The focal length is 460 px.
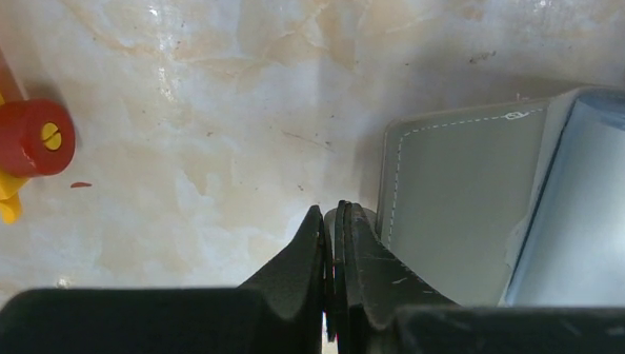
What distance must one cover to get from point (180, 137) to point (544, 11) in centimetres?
13.4

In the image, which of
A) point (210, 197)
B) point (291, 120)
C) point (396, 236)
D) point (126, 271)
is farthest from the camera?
point (126, 271)

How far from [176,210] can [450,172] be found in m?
0.114

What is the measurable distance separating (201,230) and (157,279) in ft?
0.128

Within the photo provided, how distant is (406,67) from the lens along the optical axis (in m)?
0.152

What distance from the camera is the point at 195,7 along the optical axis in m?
0.148

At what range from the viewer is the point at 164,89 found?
165 millimetres

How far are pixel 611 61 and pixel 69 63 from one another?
187 millimetres

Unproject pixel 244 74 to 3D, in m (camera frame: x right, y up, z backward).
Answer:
(-0.023, 0.036, -0.159)

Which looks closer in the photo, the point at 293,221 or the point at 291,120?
the point at 291,120

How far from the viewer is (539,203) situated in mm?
163

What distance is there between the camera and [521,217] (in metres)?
0.162

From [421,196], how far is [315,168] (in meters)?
0.051

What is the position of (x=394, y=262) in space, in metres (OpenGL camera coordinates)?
(0.018, -0.018, -0.098)

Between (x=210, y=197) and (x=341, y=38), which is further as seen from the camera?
(x=210, y=197)

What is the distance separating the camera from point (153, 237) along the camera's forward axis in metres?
0.202

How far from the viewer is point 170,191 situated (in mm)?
188

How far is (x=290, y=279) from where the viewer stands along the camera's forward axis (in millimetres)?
87

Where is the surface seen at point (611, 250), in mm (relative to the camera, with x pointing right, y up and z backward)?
(105, -26, -153)

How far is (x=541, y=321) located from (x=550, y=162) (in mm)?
141

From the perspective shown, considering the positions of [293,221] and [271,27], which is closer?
[271,27]

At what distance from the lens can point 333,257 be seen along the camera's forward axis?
10.4 centimetres

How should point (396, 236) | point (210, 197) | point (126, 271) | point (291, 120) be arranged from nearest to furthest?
point (396, 236) < point (291, 120) < point (210, 197) < point (126, 271)
